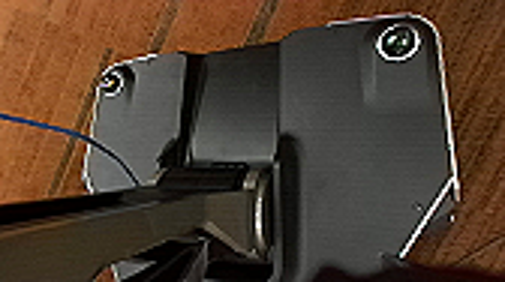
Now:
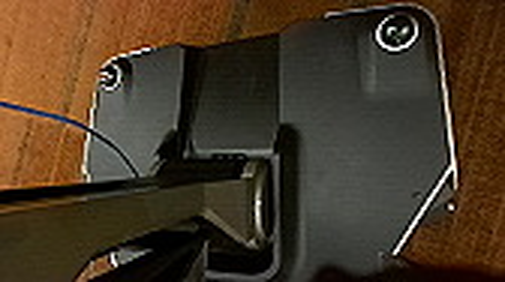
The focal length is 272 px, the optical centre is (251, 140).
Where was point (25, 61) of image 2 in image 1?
[41, 20]
